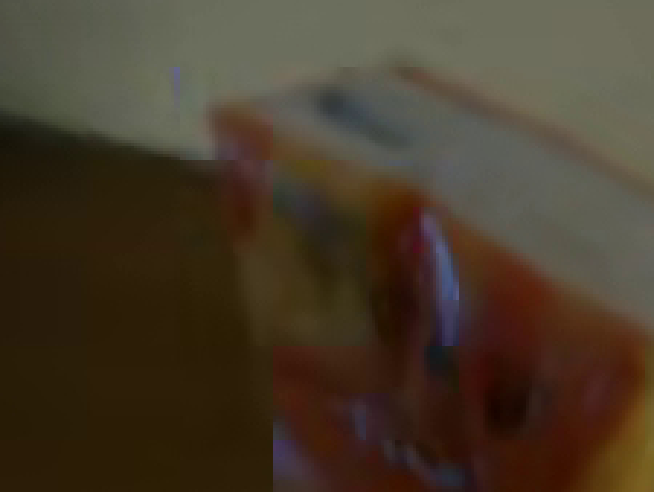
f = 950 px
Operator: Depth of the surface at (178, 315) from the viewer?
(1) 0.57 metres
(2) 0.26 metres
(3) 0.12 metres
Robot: 2
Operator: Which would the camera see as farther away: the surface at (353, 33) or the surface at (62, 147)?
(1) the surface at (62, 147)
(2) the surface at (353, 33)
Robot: 1
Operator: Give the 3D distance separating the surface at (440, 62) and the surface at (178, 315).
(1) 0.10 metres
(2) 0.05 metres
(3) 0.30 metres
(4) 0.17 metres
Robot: 1
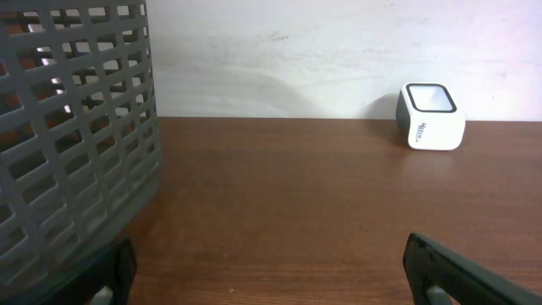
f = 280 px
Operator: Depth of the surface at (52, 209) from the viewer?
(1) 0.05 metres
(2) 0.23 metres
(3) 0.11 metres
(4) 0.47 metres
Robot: 2
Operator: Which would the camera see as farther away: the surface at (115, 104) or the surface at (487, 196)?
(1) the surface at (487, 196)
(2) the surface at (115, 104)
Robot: 1
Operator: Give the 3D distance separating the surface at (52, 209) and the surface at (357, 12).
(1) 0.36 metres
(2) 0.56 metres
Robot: 2
